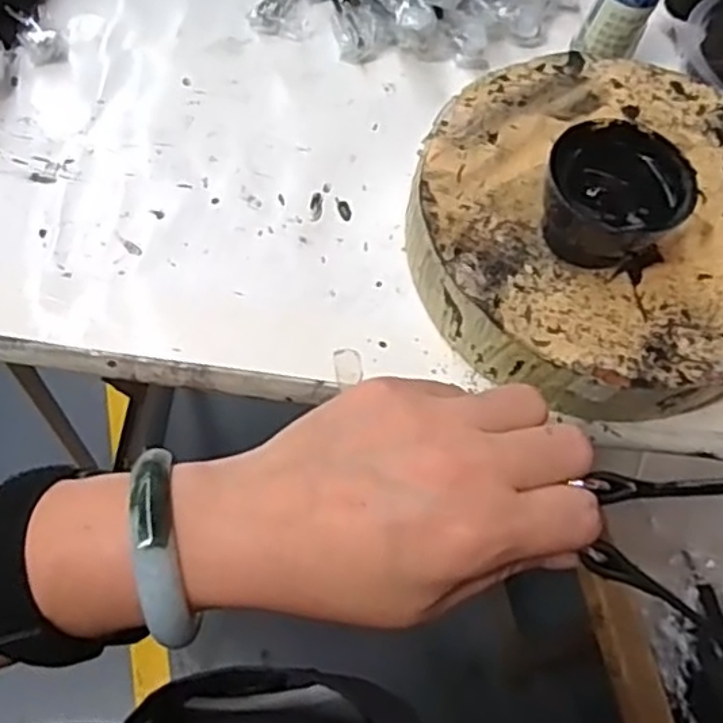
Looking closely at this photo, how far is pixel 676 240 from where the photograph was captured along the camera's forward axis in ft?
1.292

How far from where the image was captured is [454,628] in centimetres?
127.4

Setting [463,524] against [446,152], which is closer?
[463,524]

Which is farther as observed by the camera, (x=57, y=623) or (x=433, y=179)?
(x=433, y=179)

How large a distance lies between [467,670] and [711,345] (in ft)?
3.328

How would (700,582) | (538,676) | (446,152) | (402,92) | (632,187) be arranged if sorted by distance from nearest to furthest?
(632,187) < (446,152) < (402,92) < (700,582) < (538,676)

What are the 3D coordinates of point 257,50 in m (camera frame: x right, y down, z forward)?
(-0.069, -0.208, 0.488)

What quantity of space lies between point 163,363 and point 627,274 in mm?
238

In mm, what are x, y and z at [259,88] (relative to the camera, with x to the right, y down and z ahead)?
(-66, -177, 478)

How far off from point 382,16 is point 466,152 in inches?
5.68

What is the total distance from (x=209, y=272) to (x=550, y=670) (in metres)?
1.047

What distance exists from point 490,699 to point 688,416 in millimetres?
969

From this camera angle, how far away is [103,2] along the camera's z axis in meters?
0.503

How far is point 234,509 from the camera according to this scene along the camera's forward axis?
0.842 ft

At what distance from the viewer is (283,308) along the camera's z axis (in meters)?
0.420

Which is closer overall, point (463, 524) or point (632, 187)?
point (463, 524)

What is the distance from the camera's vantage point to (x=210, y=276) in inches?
16.62

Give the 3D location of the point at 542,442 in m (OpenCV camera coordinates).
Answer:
(0.058, 0.025, 0.263)

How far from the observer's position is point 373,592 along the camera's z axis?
246mm

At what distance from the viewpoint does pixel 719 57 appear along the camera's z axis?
1.462 feet

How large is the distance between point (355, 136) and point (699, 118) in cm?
19.0

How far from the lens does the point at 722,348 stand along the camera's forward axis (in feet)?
1.230

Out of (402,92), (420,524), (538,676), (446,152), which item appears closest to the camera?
(420,524)
